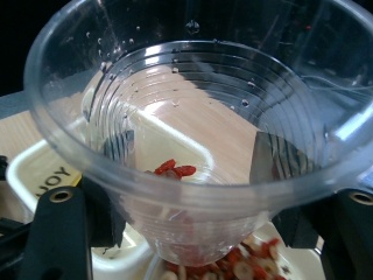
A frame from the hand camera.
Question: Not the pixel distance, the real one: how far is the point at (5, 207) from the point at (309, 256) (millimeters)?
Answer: ~385 millimeters

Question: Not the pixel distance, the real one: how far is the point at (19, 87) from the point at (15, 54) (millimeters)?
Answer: ~211 millimeters

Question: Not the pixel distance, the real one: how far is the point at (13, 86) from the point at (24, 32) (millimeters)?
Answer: ~330 millimeters

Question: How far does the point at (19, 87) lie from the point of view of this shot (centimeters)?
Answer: ~141.3 centimeters

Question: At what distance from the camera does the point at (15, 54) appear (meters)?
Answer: ~1.277 meters

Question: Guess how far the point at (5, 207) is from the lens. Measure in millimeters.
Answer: ~343 millimeters

